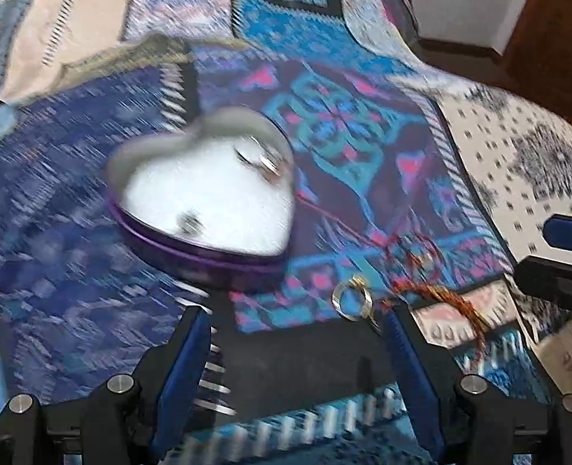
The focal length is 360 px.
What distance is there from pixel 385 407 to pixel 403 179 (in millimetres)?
152

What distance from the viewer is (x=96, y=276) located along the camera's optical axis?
0.165 m

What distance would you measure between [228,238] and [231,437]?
0.282ft

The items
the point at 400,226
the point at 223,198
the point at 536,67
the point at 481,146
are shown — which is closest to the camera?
the point at 223,198

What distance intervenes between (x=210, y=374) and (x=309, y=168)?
142mm

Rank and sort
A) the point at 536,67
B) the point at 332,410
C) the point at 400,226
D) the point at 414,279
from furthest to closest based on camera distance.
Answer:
the point at 536,67 → the point at 400,226 → the point at 414,279 → the point at 332,410

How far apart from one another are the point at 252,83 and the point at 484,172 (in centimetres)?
20.1

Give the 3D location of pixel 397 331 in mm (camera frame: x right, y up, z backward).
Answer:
(33, -30, -101)

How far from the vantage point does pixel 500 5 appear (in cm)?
151.9

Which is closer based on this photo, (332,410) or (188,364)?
(188,364)

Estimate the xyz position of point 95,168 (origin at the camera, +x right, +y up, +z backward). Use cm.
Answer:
(-11.2, 3.7, -18.9)

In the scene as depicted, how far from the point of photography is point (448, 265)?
211 millimetres

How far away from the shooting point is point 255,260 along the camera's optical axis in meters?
0.154

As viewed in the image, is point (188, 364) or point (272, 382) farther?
point (272, 382)

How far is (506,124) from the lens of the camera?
30.4cm

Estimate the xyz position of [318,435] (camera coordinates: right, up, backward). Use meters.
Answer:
(0.013, -0.084, -0.133)

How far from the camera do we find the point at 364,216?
0.220m

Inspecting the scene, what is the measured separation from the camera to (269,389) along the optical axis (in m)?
0.144

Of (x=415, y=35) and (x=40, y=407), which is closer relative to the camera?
(x=40, y=407)

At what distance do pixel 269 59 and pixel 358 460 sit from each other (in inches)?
11.15

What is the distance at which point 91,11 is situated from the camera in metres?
0.419

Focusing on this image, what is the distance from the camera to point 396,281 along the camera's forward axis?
0.197 metres

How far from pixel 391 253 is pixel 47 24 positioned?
1.777 feet
